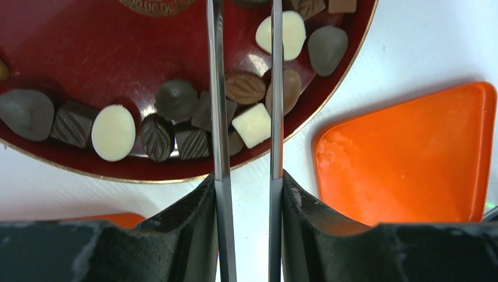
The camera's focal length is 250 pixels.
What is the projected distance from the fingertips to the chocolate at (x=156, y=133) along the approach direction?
About 4.2 cm
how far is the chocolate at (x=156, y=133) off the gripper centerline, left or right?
Left 6.8 cm
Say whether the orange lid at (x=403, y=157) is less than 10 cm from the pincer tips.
No
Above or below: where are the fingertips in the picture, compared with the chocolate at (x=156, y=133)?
Below
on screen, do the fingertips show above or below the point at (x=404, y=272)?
Above
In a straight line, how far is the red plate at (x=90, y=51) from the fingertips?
About 13.8 cm
